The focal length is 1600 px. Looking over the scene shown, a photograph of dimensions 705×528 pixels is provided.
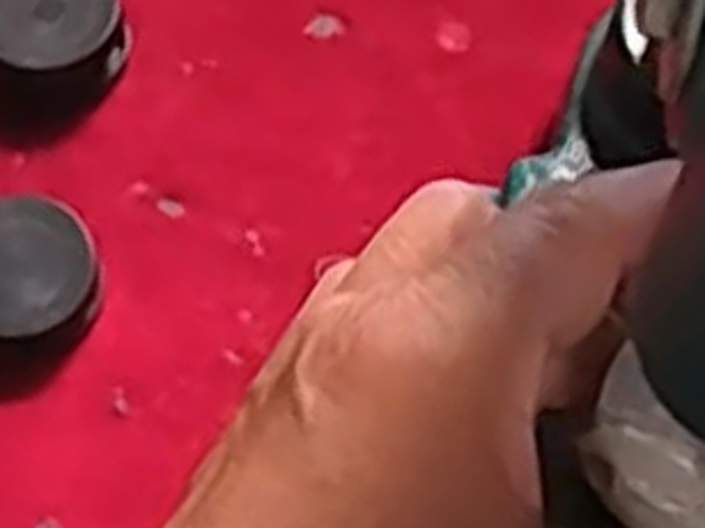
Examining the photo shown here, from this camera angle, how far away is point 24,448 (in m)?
0.35

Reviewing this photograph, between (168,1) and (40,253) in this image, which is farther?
(168,1)

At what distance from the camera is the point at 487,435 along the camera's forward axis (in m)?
0.25

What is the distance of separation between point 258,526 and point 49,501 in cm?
11.3

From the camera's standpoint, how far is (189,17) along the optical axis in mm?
396

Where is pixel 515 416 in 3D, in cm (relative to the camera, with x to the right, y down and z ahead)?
(2.6, 2.4, 25.7)

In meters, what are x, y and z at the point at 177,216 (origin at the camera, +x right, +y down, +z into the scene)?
(-0.041, -0.011, 0.373)

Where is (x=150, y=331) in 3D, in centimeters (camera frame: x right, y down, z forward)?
(-4.6, 1.5, 36.1)

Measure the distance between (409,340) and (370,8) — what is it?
170 millimetres

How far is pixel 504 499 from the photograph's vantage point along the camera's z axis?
0.25m

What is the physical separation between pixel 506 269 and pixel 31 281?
12.6cm

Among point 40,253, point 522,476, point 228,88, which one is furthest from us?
point 228,88

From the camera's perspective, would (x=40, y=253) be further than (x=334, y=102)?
No

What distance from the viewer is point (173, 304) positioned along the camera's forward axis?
36.4 centimetres

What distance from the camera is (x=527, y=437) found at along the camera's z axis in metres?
0.26

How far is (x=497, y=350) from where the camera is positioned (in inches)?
10.03

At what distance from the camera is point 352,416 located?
0.810ft

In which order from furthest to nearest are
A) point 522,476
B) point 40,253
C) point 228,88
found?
point 228,88 > point 40,253 > point 522,476

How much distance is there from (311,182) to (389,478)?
150mm

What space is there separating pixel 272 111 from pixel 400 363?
15.2cm

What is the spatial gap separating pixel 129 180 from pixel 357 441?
0.493 ft

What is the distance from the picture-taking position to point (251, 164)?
1.252 feet
